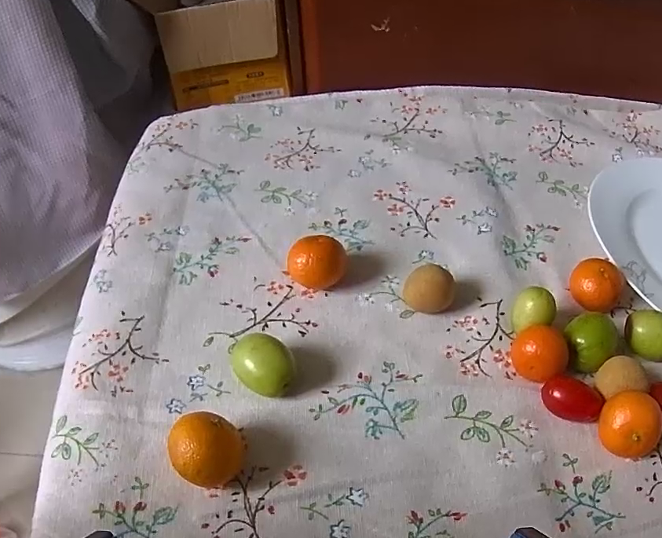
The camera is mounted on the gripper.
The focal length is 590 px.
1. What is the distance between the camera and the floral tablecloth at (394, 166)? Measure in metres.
0.428 m
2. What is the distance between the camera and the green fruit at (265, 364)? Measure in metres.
0.275 m
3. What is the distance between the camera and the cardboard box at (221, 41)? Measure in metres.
0.581 m
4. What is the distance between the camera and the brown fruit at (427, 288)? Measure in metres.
0.313 m
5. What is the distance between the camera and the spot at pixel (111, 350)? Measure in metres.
0.306 m
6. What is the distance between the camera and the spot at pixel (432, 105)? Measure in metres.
0.478 m
